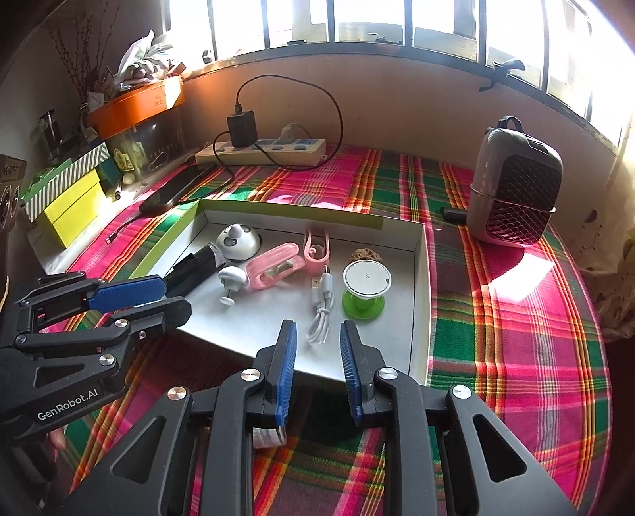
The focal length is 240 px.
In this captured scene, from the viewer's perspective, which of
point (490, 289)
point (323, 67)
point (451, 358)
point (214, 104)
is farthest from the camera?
point (214, 104)

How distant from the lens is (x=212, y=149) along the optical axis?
1.410ft

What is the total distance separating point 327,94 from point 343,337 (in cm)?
45.6

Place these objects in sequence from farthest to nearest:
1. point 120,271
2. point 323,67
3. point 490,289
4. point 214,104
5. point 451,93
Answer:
1. point 214,104
2. point 323,67
3. point 451,93
4. point 120,271
5. point 490,289

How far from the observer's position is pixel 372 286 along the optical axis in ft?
0.53

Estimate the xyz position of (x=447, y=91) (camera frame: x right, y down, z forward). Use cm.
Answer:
(23.1, -30.7, 30.1)

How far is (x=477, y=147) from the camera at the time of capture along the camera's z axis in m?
0.35

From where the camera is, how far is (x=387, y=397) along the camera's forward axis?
0.229ft

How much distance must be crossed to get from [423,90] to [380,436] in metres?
0.48

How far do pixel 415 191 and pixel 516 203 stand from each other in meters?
0.15

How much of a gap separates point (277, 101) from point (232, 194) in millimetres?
261

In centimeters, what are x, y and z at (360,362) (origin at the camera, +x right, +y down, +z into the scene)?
(1.6, 3.5, 8.4)

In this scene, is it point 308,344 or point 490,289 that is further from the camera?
point 490,289

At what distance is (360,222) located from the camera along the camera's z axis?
21.7 centimetres

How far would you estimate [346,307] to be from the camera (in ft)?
0.60

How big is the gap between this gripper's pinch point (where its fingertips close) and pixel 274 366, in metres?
0.05

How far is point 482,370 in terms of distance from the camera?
139 mm

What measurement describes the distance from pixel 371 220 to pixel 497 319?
148mm

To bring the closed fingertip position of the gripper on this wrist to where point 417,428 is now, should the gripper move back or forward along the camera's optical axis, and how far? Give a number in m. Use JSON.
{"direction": "back", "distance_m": 0.078}

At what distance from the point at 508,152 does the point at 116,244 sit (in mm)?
493

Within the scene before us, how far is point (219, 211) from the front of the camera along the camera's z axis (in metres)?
0.26

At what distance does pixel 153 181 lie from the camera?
1.411 ft

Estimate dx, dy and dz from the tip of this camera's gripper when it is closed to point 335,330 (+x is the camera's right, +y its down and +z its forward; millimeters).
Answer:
(14, 11, 45)

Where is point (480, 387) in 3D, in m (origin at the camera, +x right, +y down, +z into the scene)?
(0.119, 0.087, 0.131)

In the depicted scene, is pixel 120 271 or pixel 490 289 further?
pixel 120 271

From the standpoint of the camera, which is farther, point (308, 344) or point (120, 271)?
point (120, 271)

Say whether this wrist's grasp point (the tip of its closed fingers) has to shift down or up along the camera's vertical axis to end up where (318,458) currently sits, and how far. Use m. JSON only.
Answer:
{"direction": "down", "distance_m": 0.079}
